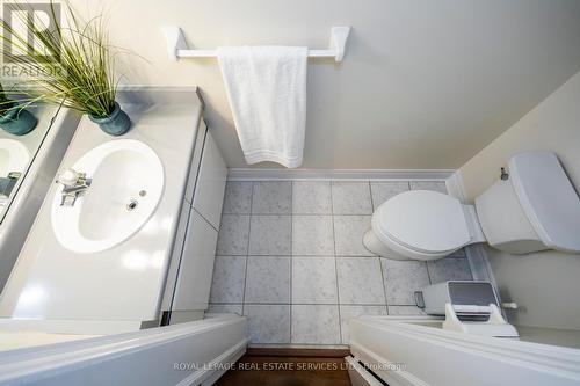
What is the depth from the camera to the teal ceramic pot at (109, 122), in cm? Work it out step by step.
Edge pixels: (88, 116), (131, 126)
Physical size parallel to the image plane ≈ 18.0 cm
Size in the image = √((131 - 88)² + (126 - 116)²) = 44 px
Focal length ≈ 210 px
Distance from the camera = focal length × physical size / size in the image = 210 × 18.0 / 44 = 85.9 cm
